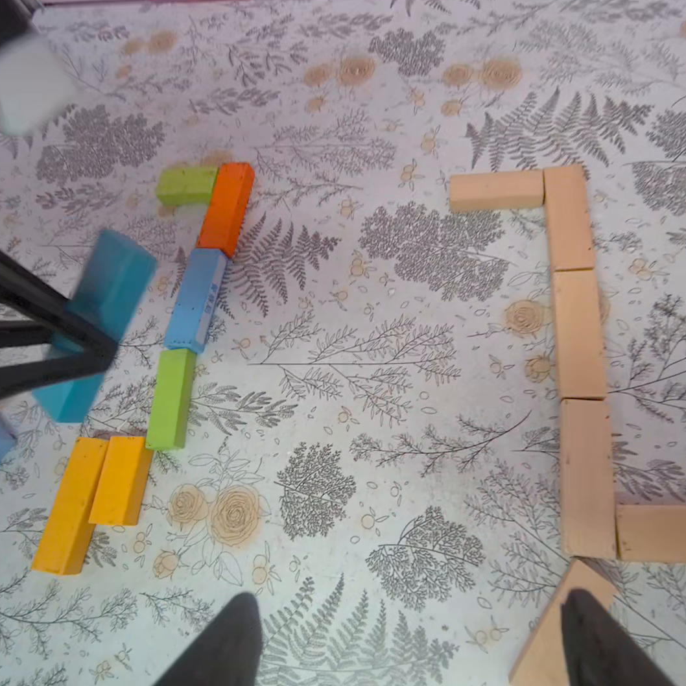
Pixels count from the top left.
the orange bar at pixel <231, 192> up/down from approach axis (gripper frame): 0.047 m up.
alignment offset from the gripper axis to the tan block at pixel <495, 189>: 0.068 m to the right; 0.053 m up.
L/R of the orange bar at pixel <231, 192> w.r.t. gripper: Left.
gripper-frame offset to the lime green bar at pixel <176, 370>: 0.188 m to the left; 0.067 m down; 0.248 m forward.
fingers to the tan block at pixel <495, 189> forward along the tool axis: 0.317 m.
